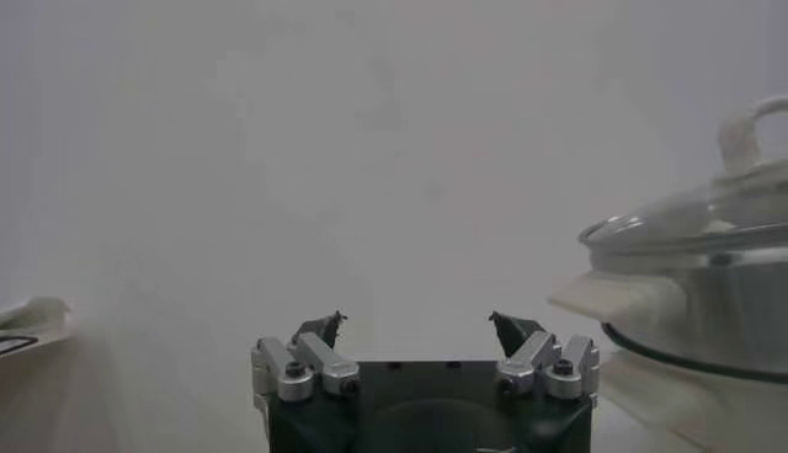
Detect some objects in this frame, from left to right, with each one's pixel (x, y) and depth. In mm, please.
white plastic object: [603, 297], 244 mm
silver steamer pot: [697, 278], 209 mm

